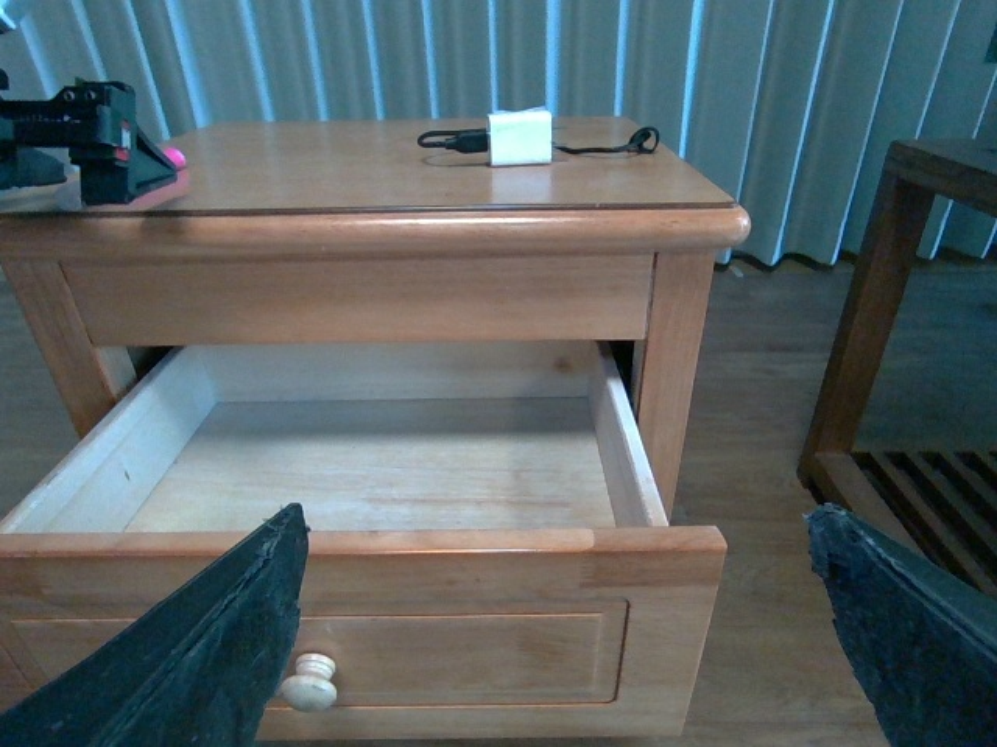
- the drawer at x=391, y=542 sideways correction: Left: 0.05 m
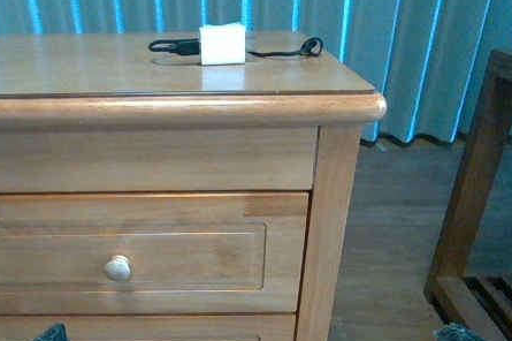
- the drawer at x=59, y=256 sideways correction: Left: 0.16 m
